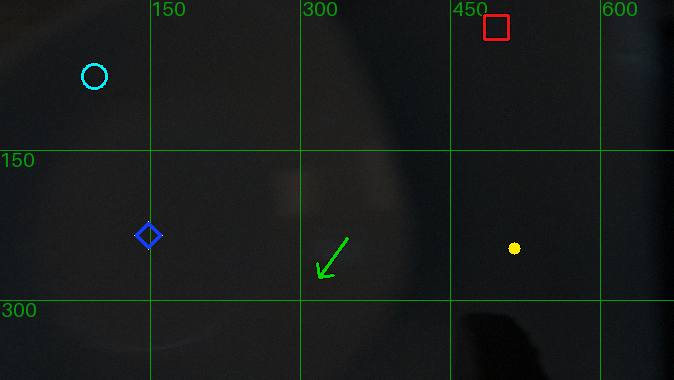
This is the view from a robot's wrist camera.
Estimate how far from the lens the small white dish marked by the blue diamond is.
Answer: About 23.6 cm
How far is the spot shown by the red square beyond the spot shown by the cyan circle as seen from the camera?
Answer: About 9.4 cm
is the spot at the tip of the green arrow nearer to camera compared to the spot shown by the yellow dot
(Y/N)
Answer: Y
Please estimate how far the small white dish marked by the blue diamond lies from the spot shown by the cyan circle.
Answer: About 4.9 cm
